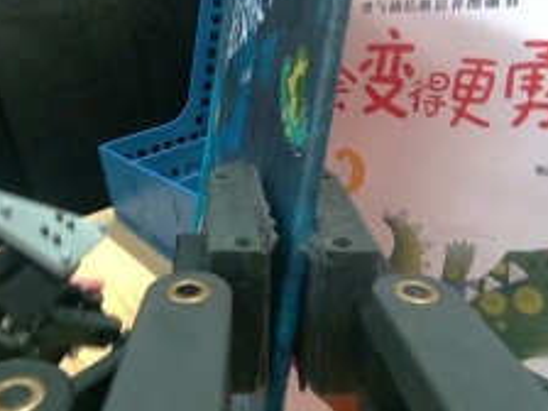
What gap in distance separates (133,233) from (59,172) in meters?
0.849

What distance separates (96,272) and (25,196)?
35.01 inches

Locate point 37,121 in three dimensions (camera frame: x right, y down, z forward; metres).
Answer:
(-0.565, -0.202, 1.213)

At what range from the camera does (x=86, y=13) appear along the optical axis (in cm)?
120.9

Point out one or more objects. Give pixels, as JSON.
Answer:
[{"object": "blue picture book", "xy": [294, 67]}]

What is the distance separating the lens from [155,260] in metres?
0.493

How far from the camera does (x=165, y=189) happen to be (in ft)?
1.439

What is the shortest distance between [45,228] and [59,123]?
110.3cm

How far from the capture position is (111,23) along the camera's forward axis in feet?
4.096

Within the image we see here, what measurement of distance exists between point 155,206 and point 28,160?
90.2 centimetres

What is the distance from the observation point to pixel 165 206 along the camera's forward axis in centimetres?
45.2

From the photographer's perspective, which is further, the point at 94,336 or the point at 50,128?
the point at 50,128

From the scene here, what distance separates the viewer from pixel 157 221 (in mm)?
479

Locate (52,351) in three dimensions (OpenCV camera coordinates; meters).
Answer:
(-0.118, 0.078, 0.277)

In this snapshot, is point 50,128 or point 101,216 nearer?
point 101,216

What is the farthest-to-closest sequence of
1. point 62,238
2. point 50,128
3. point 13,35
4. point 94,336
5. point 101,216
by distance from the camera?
1. point 50,128
2. point 13,35
3. point 101,216
4. point 94,336
5. point 62,238

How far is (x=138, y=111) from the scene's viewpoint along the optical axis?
1378 millimetres

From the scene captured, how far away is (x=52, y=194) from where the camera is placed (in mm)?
1294
